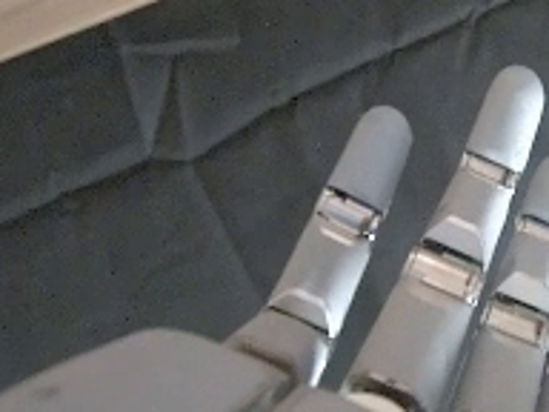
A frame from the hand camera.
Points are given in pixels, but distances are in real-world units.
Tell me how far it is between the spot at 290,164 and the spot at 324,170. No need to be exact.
3 cm

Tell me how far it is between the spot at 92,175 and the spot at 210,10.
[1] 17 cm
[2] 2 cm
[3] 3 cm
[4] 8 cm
1

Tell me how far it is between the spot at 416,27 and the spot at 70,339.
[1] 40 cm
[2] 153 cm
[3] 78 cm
1

